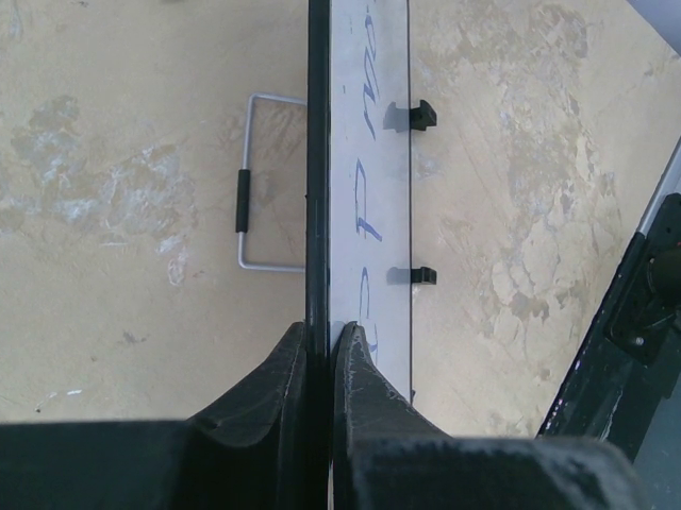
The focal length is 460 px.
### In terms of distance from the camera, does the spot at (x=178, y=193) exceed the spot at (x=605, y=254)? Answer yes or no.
No.

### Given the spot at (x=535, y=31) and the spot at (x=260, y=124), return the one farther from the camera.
The spot at (x=535, y=31).

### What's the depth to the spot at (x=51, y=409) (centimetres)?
~33.4 centimetres.

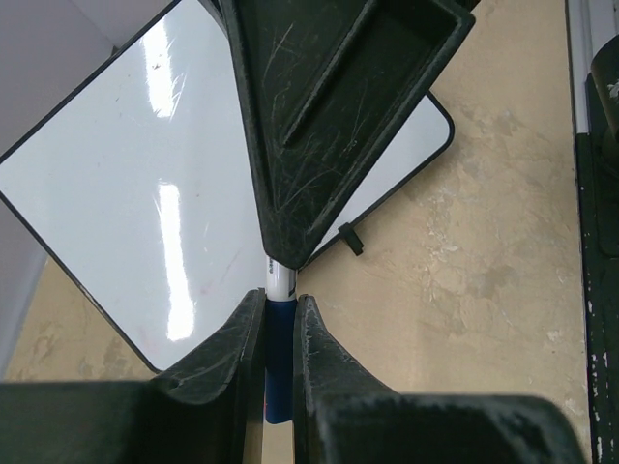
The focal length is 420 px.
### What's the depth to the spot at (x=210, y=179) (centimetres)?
~43.5 centimetres.

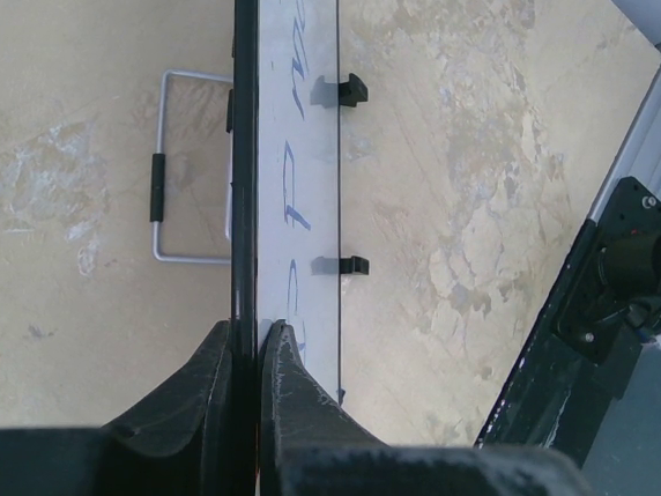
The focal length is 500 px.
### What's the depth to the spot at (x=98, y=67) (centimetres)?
~36.5 centimetres.

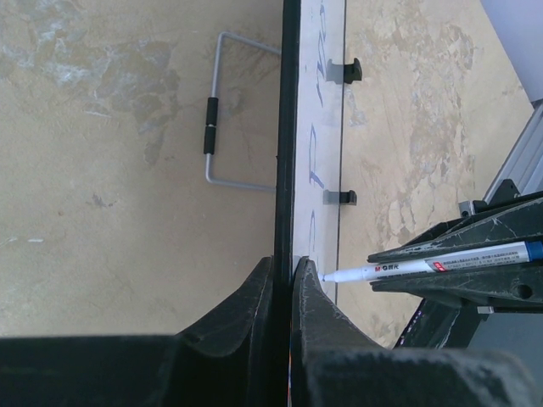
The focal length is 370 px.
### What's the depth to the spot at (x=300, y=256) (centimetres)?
~13.2 centimetres.

